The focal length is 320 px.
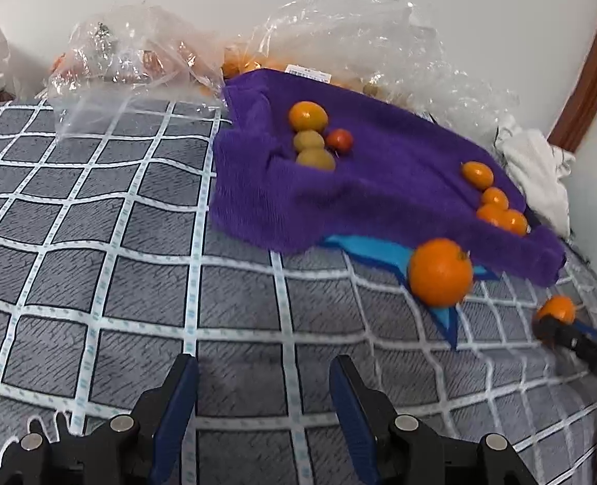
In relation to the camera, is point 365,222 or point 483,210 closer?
point 365,222

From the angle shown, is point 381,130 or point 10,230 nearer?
point 10,230

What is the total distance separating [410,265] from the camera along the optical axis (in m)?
0.191

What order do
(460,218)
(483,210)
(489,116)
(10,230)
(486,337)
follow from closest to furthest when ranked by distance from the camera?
(10,230) < (486,337) < (460,218) < (483,210) < (489,116)

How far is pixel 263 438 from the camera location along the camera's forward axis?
0.102m

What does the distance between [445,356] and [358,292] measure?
0.064 meters

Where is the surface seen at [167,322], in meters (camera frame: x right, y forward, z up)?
(-0.055, 0.123, -0.033)

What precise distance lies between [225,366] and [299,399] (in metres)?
0.033

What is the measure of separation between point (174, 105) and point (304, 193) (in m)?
0.174

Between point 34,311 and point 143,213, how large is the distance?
80 mm

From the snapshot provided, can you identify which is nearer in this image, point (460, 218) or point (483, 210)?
point (460, 218)

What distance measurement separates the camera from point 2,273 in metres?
0.105

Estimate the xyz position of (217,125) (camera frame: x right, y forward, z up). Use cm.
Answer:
(-6.5, 24.7, 9.9)

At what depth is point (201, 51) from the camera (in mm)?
299

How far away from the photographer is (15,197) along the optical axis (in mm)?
138

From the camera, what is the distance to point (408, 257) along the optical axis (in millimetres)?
207

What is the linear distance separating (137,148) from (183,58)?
14.3cm

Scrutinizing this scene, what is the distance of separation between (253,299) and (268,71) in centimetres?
26.4

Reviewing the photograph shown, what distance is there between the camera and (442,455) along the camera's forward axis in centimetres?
5.9

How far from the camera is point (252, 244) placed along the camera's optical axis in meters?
0.171

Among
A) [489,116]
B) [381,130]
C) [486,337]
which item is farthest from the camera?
[489,116]

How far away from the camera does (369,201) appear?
186 mm

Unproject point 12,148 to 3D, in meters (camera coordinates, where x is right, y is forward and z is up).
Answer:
(-0.217, 0.165, 0.083)
